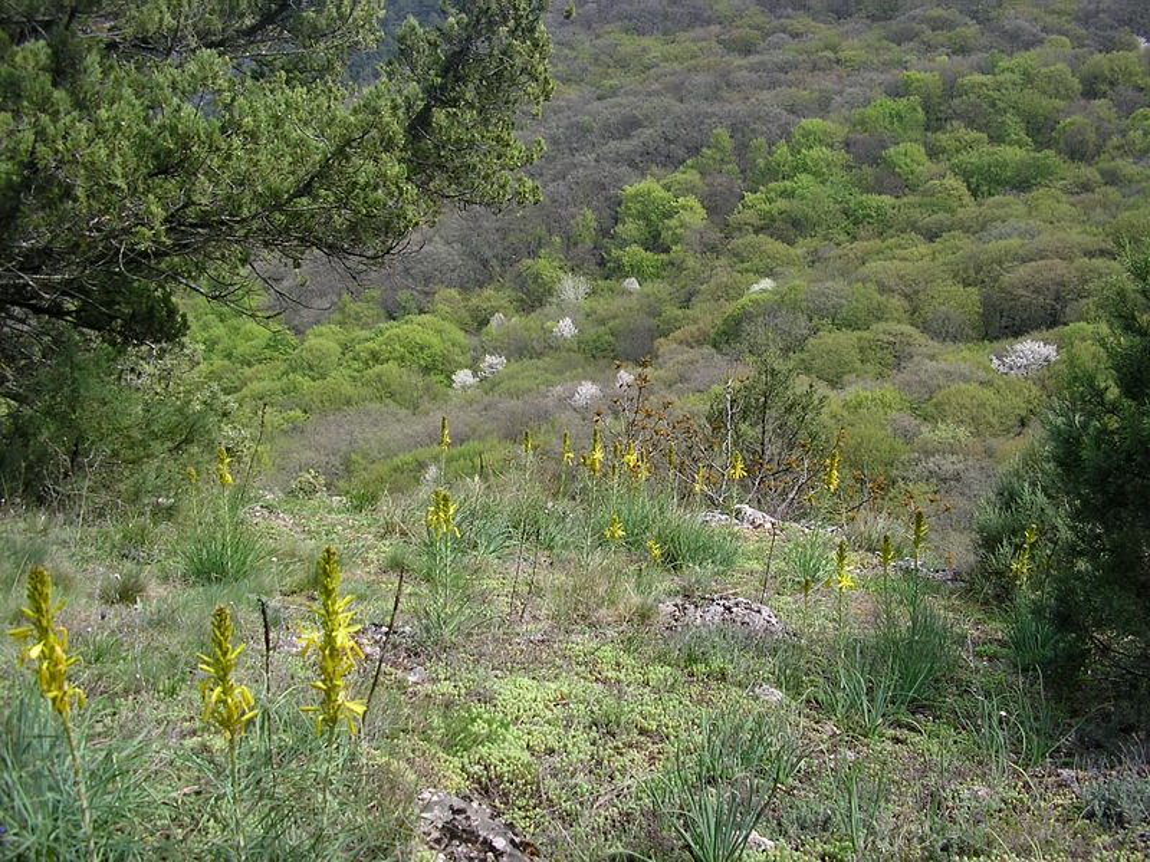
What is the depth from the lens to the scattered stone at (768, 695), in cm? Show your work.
Edge pixels: (753, 688), (784, 699)
Physical size across the view ~ 12.9 cm
Size in the image = sqrt((784 - 753)**2 + (699 - 688)**2) = 33 px
Focal length ~ 870 px
Distance from the camera = focal length * physical size / size in the image = 870 * 12.9 / 33 = 340.1 cm
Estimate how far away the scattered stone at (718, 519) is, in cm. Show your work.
Edge pixels: (700, 518), (735, 520)
Physical size across the view ~ 26.0 cm
Size in the image = sqrt((735 - 700)**2 + (520 - 518)**2) = 35 px
Distance from the camera = focal length * physical size / size in the image = 870 * 26.0 / 35 = 646.3 cm
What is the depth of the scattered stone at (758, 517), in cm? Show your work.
Edge pixels: (733, 508), (777, 527)
Physical size across the view ~ 39.7 cm
Size in the image = sqrt((777 - 733)**2 + (527 - 508)**2) = 48 px
Distance from the camera = focal length * physical size / size in the image = 870 * 39.7 / 48 = 719.6 cm
